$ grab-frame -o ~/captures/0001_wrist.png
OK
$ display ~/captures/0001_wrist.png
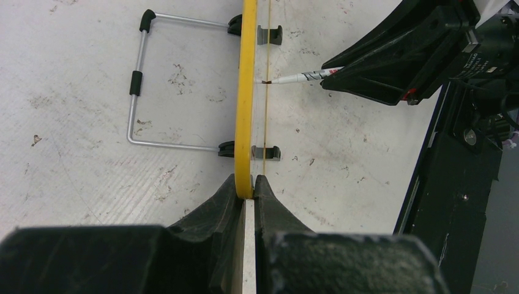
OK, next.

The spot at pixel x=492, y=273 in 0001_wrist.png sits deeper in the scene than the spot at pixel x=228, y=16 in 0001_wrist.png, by 70 mm.
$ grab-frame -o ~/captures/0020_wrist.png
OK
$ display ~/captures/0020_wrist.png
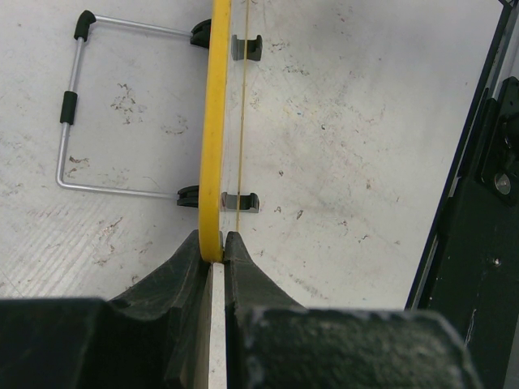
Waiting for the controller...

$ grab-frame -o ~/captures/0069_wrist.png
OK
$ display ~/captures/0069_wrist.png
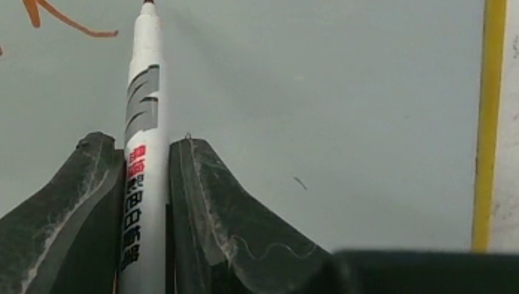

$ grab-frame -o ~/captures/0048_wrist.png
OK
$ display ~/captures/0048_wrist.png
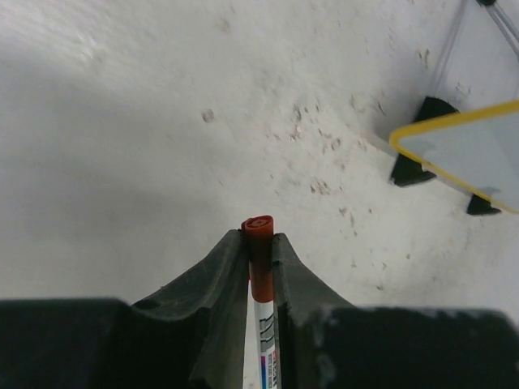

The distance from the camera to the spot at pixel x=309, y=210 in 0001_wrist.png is 331 mm.
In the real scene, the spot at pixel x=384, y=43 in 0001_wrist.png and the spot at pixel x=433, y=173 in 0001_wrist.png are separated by 256 mm, point to point.
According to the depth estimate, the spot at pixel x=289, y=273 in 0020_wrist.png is 335 mm from the camera.
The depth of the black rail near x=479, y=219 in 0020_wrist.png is 457 mm.
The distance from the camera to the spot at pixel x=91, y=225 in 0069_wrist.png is 89 mm.
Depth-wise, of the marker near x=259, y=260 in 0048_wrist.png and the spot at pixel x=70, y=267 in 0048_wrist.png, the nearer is the marker near x=259, y=260 in 0048_wrist.png.
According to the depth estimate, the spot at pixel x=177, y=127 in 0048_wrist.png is 183 mm from the camera.
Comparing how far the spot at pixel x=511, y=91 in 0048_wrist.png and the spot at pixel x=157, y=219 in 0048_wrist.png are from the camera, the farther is the spot at pixel x=511, y=91 in 0048_wrist.png.
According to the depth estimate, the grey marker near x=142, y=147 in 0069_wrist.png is 135 mm from the camera.
